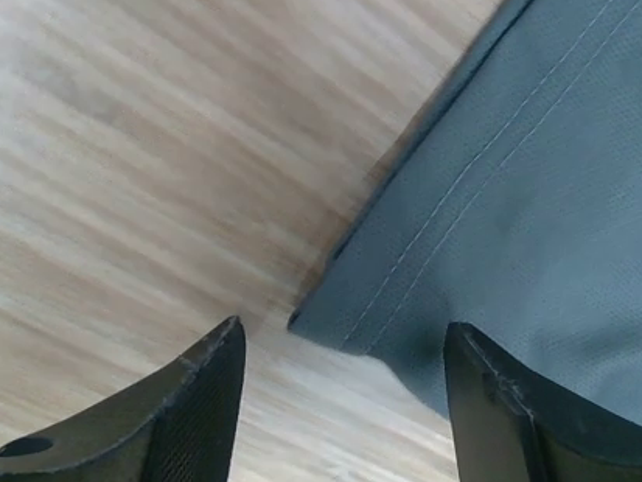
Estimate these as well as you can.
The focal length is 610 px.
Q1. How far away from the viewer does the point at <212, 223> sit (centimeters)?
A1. The depth is 14.3 cm.

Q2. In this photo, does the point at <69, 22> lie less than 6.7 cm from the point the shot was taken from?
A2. Nope.

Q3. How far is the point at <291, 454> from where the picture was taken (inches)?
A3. Approximately 6.6 in.

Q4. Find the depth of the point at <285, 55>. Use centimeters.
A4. 13.3 cm, roughly.

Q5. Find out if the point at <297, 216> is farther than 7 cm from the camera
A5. Yep.

